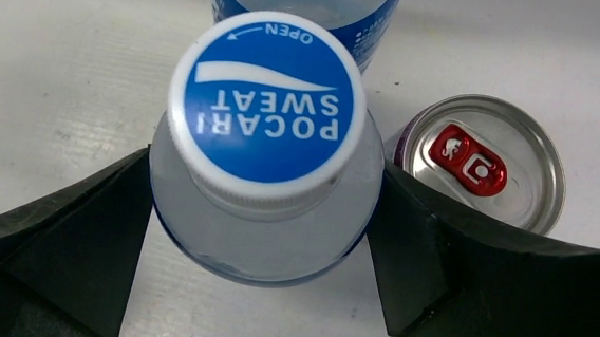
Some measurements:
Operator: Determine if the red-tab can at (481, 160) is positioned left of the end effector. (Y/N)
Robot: N
